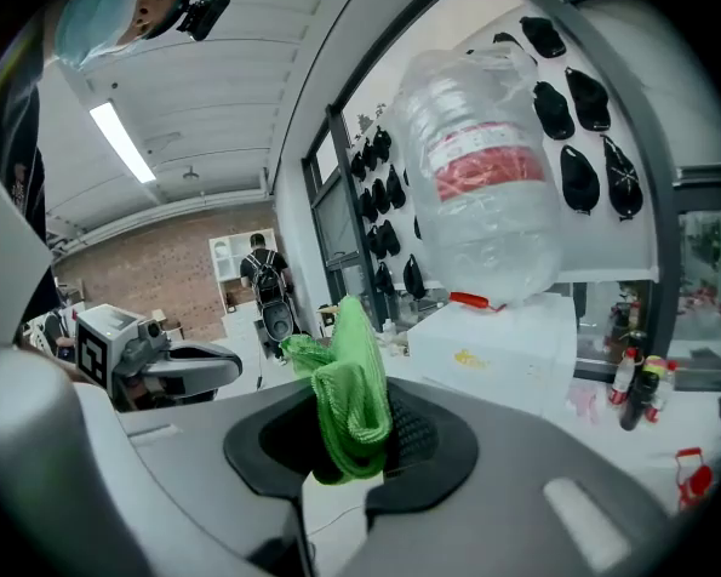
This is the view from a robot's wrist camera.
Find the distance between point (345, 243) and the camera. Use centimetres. I'd estimate 177.1 centimetres.
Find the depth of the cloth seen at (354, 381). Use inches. Estimated at 3.4 inches.
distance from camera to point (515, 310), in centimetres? 25.8 centimetres or so.
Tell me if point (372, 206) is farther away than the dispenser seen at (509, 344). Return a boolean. True
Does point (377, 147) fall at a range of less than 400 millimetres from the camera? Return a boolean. False
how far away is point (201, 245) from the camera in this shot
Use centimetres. Maybe 232.0 centimetres.
